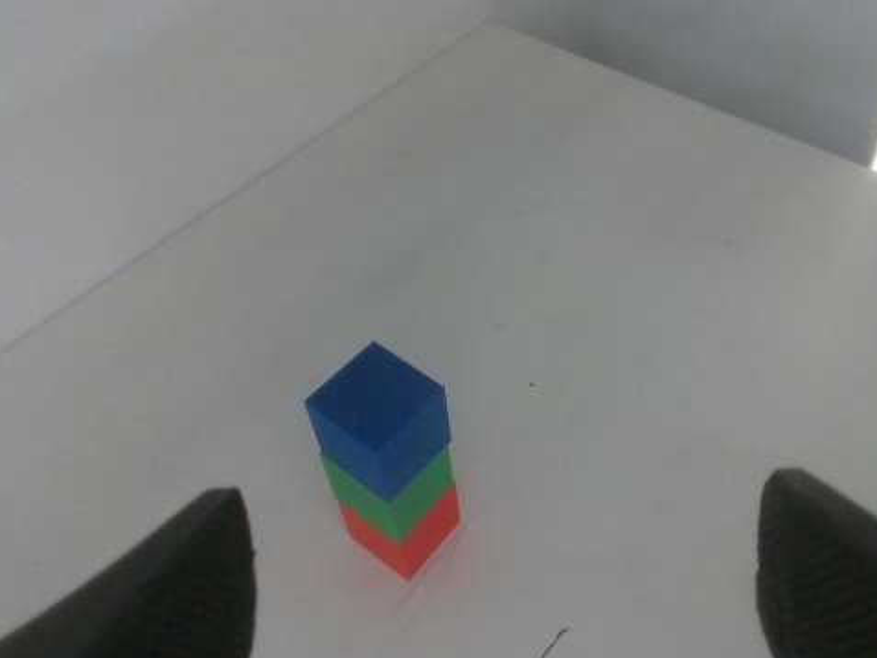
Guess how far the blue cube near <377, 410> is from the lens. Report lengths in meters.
Roughly 0.402 meters from the viewpoint.

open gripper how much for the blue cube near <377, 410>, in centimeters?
Probably around 6.5 centimeters.

